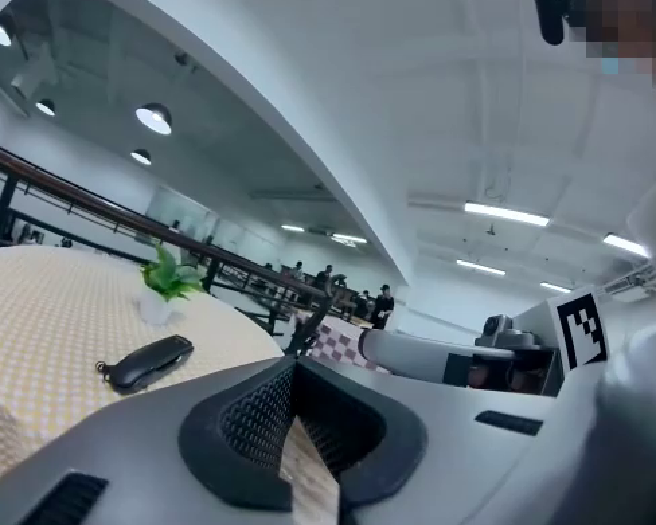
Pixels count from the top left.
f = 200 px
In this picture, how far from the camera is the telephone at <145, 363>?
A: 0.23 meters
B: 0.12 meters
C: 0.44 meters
A
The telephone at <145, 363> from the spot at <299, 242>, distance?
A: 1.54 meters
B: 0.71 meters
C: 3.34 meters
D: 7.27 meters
D
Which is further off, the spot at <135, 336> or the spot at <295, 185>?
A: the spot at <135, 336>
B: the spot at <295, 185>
B
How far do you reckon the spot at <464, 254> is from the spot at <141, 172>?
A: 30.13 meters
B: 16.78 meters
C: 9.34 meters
C
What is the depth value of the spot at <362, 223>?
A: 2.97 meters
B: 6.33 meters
A
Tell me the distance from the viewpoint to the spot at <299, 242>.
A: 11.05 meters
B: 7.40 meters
B
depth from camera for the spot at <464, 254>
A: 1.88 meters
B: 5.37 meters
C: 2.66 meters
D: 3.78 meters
B
